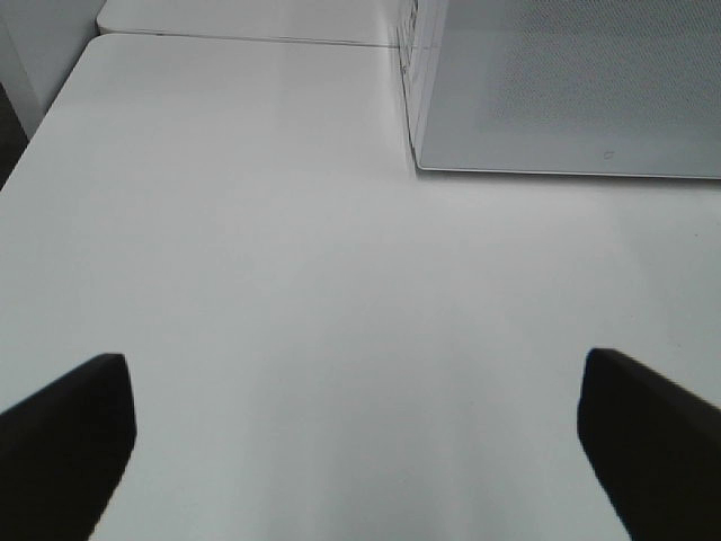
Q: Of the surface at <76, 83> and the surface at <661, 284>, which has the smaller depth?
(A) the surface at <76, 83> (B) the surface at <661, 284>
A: B
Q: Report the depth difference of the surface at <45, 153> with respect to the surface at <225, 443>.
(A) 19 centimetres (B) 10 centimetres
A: A
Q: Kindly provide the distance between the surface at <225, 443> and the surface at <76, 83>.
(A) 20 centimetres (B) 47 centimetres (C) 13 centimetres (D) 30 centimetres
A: B
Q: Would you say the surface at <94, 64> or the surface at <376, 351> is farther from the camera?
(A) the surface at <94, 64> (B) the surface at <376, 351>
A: A
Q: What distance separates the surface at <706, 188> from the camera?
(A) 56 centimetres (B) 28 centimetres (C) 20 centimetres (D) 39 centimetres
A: A
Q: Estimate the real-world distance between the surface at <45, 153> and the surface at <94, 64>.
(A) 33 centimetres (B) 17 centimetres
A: B
